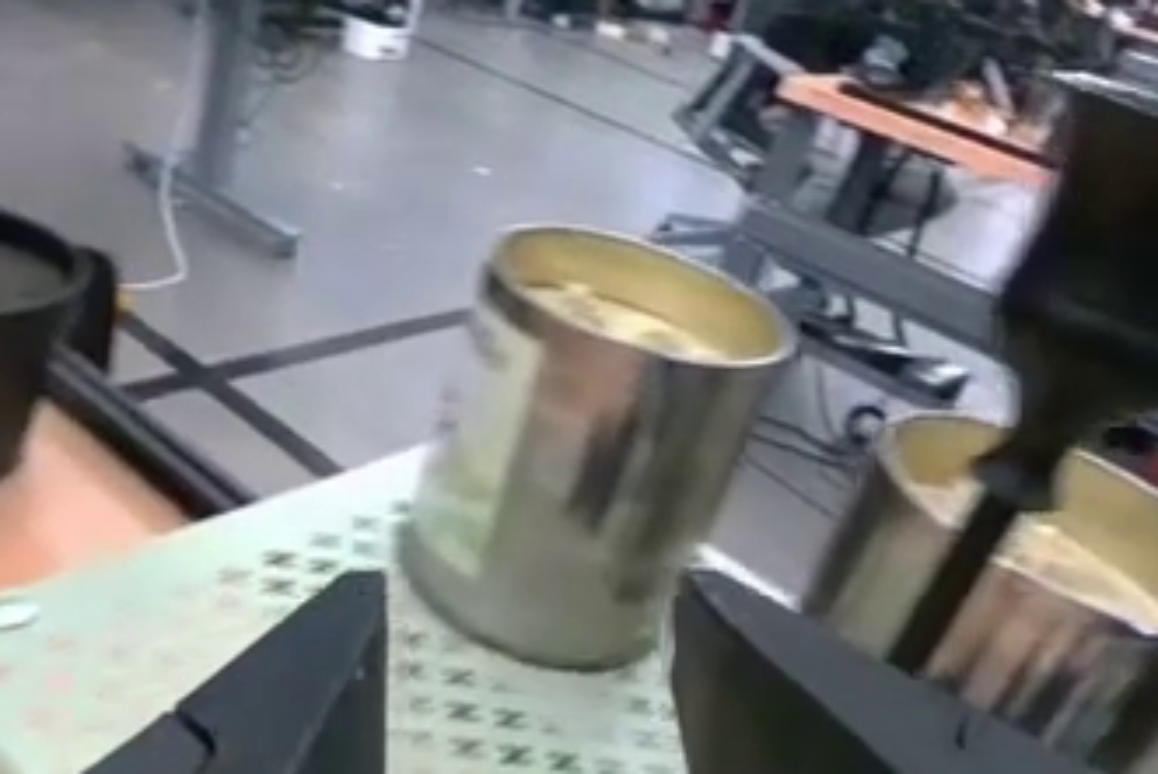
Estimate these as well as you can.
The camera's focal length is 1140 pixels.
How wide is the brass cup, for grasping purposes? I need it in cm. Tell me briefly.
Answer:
My estimate is 6.9 centimetres.
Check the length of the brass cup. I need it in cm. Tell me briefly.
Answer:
around 11.0 centimetres
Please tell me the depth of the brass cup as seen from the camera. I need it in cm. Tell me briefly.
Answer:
The depth is 25.3 centimetres.
